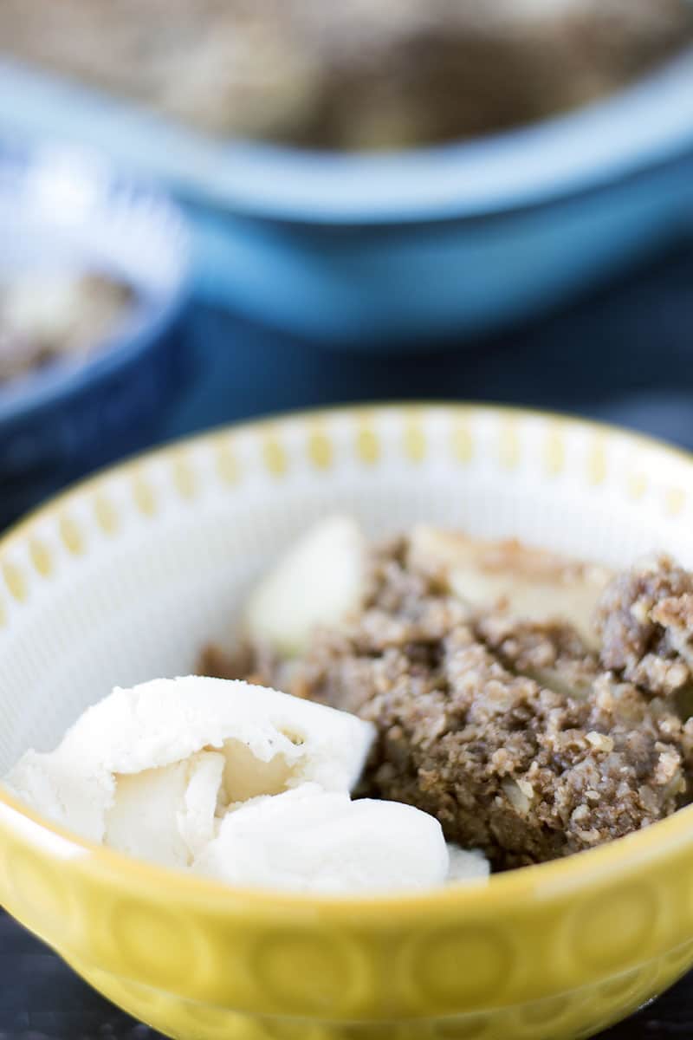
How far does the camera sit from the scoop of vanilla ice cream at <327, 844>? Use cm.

The depth is 31.3 cm.

